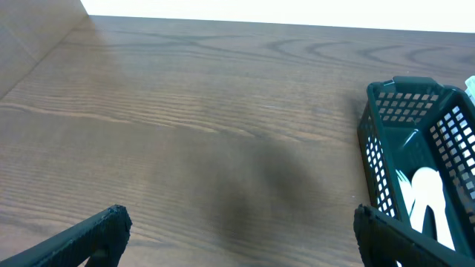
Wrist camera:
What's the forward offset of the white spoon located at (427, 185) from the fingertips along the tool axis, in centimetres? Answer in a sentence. Along the gripper's pointing direction, the white spoon located at (427, 185) lies ahead of the fingertips by 18.6 centimetres.
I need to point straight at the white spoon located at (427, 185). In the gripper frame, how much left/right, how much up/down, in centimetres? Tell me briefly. Move the gripper 25.2 centimetres right and 13.0 centimetres down.
